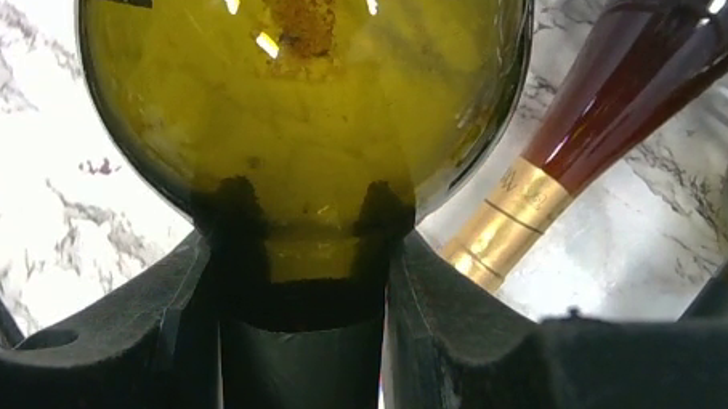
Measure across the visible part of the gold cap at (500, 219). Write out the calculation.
Physical size: about 2.8 cm
Opposite edges: (481, 204), (532, 246)
Size in the image = sqrt((532 - 481)^2 + (246 - 204)^2) = 66 px
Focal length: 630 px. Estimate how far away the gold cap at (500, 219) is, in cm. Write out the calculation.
Depth = focal length * physical size / size in the image = 630 * 2.8 / 66 = 26.7 cm
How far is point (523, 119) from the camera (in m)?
0.318
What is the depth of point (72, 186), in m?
0.347
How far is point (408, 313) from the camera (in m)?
0.087
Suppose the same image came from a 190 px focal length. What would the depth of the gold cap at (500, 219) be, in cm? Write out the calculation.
Depth = focal length * physical size / size in the image = 190 * 2.8 / 66 = 8.1 cm
